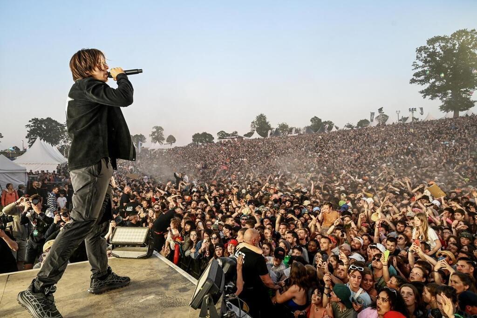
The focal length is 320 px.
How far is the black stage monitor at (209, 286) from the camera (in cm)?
150.9
